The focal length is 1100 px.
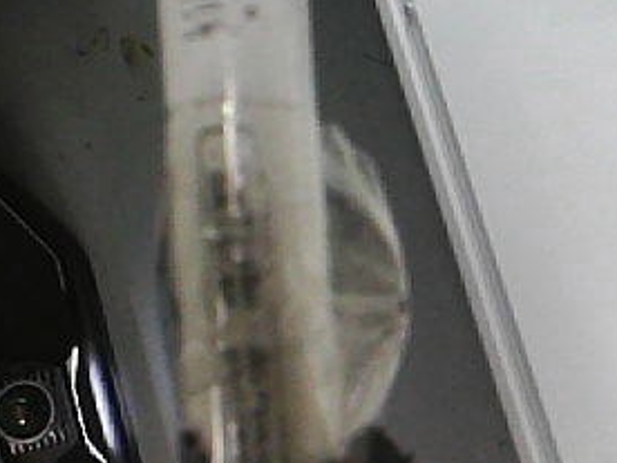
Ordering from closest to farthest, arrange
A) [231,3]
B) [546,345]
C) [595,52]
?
[231,3], [595,52], [546,345]

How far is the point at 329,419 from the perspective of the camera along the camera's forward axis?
10.9 cm

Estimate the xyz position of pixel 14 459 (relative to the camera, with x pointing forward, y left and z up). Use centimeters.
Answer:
(86.3, 23.3, -18.1)

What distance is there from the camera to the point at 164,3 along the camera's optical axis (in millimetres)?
108

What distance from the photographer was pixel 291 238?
0.108 meters

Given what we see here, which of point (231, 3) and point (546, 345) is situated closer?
point (231, 3)

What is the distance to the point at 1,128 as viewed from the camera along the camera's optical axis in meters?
1.085

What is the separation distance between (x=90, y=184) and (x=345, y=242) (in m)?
0.989

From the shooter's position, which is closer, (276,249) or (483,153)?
(276,249)

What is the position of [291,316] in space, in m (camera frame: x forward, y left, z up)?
(0.108, 0.002, -0.008)

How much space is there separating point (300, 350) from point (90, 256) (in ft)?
3.216

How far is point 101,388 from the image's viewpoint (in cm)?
98.1

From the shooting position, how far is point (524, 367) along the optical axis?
0.400 metres

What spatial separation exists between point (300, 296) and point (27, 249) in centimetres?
88.1

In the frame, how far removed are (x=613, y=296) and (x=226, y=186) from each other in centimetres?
28.6

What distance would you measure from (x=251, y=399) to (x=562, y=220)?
0.292 metres

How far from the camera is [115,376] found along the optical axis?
1022mm

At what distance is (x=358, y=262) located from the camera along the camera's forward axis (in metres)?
0.120

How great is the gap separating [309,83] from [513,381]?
30.7 cm

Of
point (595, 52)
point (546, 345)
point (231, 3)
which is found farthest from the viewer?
point (546, 345)

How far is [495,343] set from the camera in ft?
1.328

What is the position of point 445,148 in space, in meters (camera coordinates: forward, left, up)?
(0.418, -0.052, 0.031)
